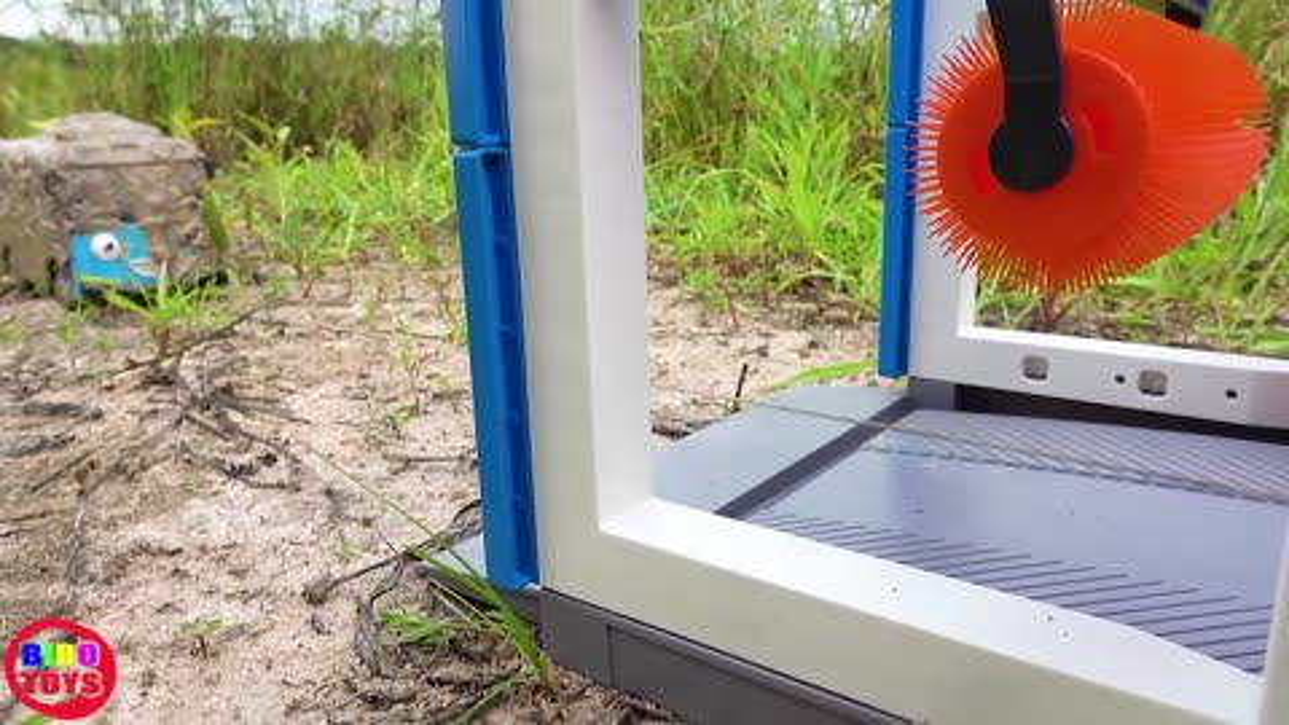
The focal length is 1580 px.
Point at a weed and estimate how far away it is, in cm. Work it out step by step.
Position in the image: (463, 605)
Opposite edges: (315, 452), (549, 688)
Size in the image = √((549 − 315)² + (688 − 452)²) = 332 px
Real size ≈ 12.9 cm
Distance from the camera = focal length × real size / size in the image = 1580 × 12.9 / 332 = 61.4 cm
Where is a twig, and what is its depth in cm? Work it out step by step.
Position in the image: (186, 345)
Opposite edges: (81, 379), (267, 307)
Size in the image = √((267 − 81)² + (379 − 307)²) = 199 px
Real size ≈ 11.0 cm
Distance from the camera = focal length × real size / size in the image = 1580 × 11.0 / 199 = 87.3 cm
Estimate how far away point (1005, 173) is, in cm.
52.1
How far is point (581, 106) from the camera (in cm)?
55.6
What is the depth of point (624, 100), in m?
0.568
